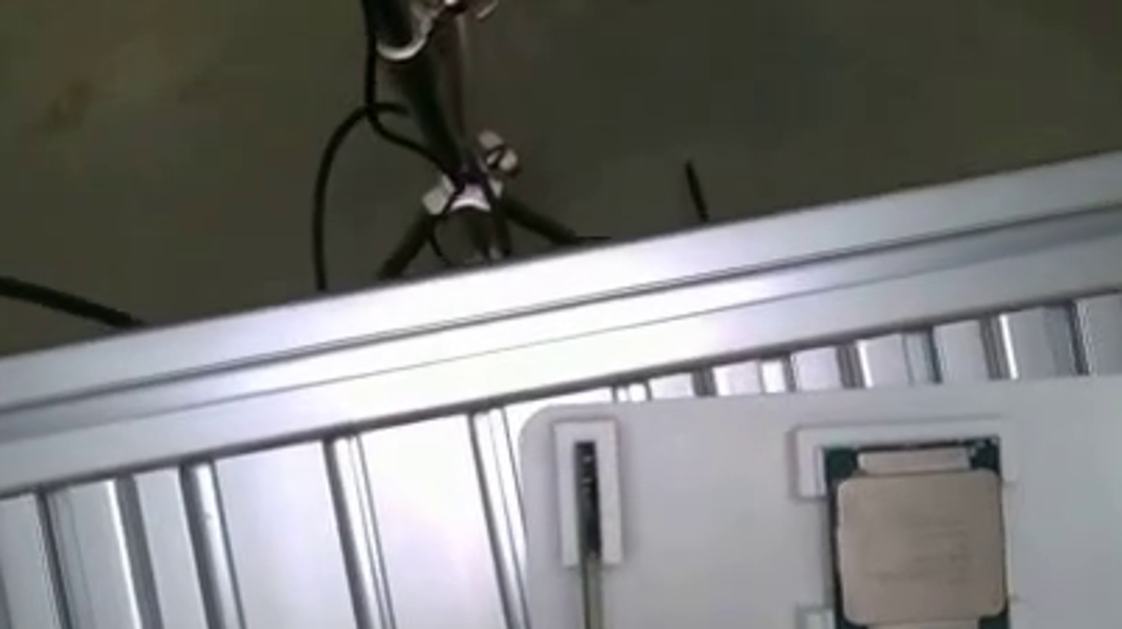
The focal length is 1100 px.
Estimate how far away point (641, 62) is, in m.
1.157
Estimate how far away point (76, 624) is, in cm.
29.4
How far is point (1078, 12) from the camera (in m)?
1.169
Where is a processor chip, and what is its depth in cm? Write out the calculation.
Position in the image: (920, 555)
Opposite edges: (833, 551), (1002, 540)
Size in the image = √((1002 - 833)² + (551 - 540)²) = 169 px
True size ≈ 4.3 cm
Distance = focal length × true size / size in the image = 1100 × 4.3 / 169 = 28.0 cm
